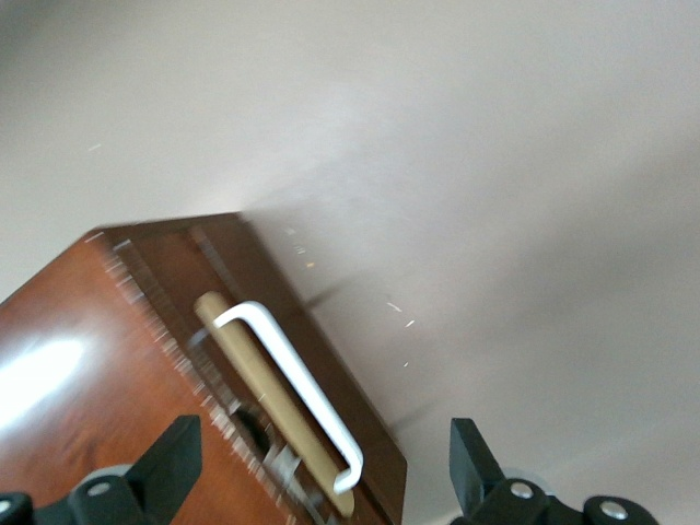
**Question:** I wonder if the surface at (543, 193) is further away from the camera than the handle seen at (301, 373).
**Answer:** yes

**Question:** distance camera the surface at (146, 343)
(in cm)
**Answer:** Close to 27.2 cm.

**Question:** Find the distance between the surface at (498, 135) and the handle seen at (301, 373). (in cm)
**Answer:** Somewhere around 28.6 cm.

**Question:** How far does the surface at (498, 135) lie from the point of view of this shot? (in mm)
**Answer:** The depth is 405 mm.

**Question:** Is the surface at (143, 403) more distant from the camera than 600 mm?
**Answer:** no

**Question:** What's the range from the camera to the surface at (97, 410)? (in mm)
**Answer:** I'd estimate 289 mm.

